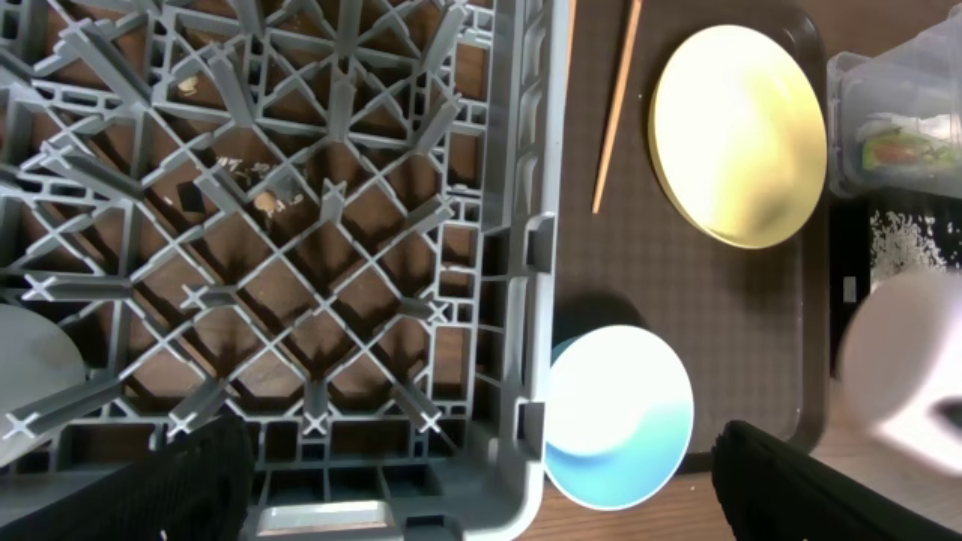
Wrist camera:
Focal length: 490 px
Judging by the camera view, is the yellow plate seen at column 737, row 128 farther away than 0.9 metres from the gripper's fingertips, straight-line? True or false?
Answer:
False.
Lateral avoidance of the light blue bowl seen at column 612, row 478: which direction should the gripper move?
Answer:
Left.
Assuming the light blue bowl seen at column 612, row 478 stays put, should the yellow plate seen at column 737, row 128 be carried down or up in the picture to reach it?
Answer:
Down.
